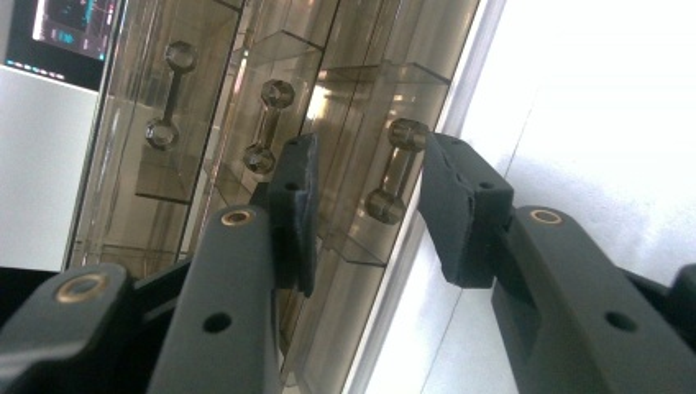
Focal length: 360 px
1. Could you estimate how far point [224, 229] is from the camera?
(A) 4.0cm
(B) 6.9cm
(B)
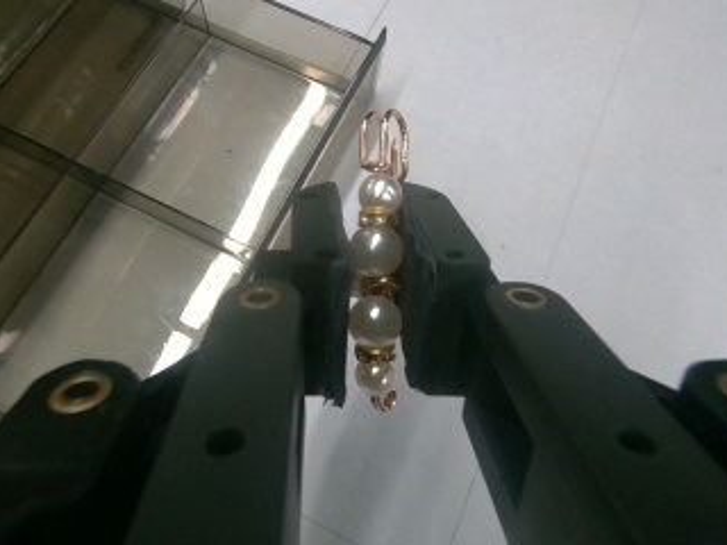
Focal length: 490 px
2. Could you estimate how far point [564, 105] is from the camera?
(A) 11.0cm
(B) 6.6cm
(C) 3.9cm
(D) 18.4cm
(D)
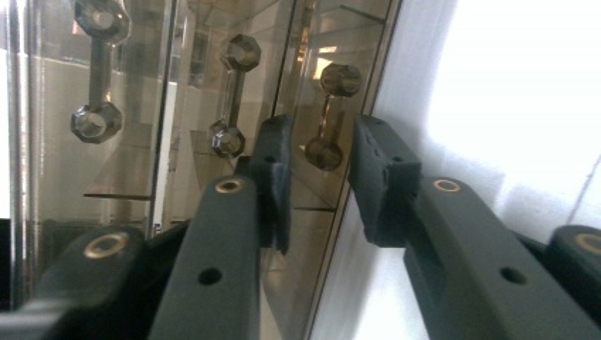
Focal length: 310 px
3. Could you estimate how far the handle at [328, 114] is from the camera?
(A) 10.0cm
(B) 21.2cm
(A)
